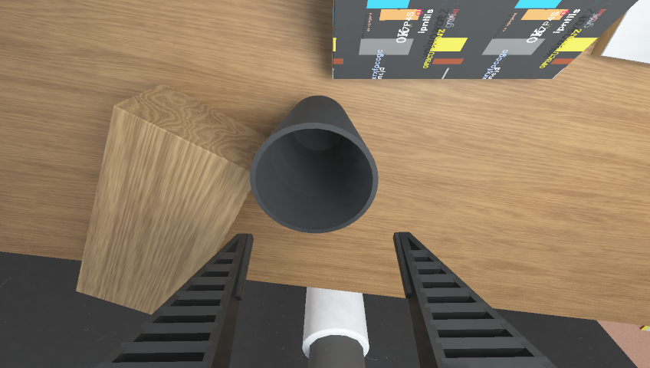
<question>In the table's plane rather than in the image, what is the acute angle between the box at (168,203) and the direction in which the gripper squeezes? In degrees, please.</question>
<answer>59</answer>
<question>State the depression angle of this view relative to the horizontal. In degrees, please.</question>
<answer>59</answer>
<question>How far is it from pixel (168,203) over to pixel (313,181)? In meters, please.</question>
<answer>0.106</answer>
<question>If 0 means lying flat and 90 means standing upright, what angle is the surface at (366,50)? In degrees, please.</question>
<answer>39</answer>
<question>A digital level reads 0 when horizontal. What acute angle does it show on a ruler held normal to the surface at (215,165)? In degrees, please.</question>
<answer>90</answer>
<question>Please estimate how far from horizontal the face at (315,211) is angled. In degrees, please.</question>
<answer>83</answer>
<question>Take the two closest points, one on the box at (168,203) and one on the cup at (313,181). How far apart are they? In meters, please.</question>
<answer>0.010</answer>
